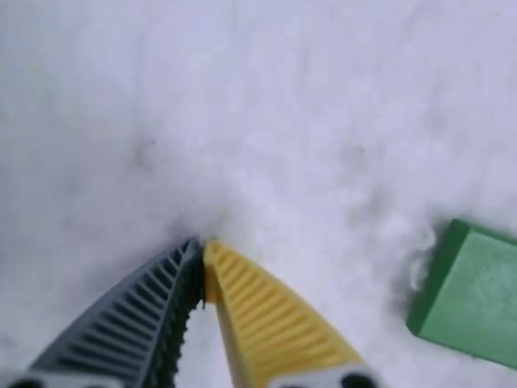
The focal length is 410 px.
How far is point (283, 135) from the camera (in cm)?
11.5
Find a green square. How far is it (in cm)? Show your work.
Pixel: (472, 295)
Edges: (458, 351), (498, 234)
Span in pixels = √((498 − 458)² + (351 − 234)²) = 124 px
True span ≈ 3.5 cm
Distance = focal length × true span / span in pixels = 410 × 3.5 / 124 = 11.6 cm
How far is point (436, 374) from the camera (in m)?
0.130
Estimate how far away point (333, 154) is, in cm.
11.6
